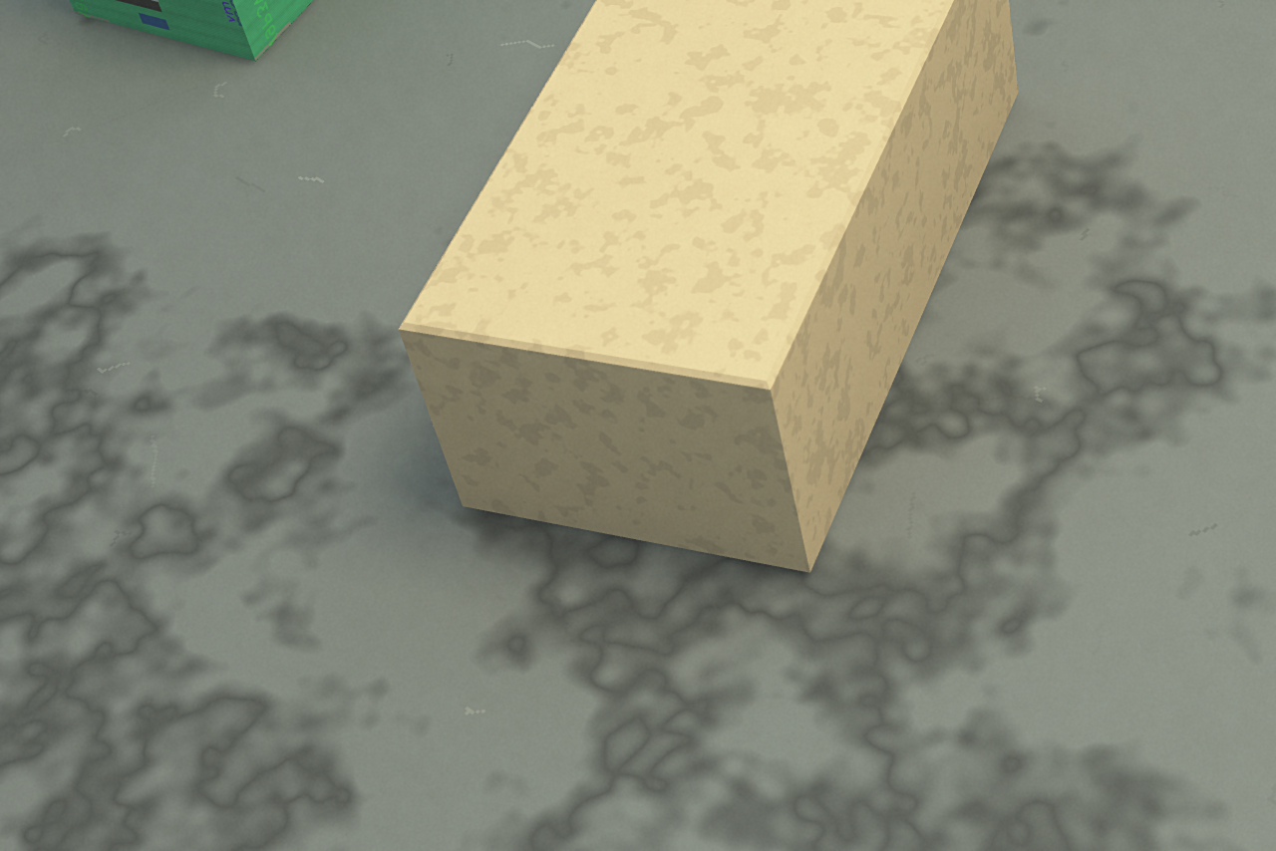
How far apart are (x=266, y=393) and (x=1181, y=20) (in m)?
0.173

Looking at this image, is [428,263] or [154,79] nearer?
[428,263]

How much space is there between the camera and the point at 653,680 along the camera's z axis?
373 millimetres

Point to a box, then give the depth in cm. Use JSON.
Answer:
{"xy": [708, 264], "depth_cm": 36.9}

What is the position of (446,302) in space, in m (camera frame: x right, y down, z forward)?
(-0.028, -0.018, 0.374)

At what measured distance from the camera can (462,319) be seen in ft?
1.218

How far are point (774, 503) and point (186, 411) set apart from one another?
11.4cm

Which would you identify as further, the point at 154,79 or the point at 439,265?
the point at 154,79

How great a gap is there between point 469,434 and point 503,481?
0.035 ft

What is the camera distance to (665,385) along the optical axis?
359mm

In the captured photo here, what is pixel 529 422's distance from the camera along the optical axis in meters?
0.378

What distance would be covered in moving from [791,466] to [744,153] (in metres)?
0.051

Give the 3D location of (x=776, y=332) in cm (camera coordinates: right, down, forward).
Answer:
(1.9, -1.3, 35.7)

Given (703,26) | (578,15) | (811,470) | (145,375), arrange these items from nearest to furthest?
(811,470) < (703,26) < (145,375) < (578,15)

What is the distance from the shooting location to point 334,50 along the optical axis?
491 millimetres

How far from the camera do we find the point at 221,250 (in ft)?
1.499

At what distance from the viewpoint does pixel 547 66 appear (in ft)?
1.559

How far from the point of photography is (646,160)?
1.271 ft
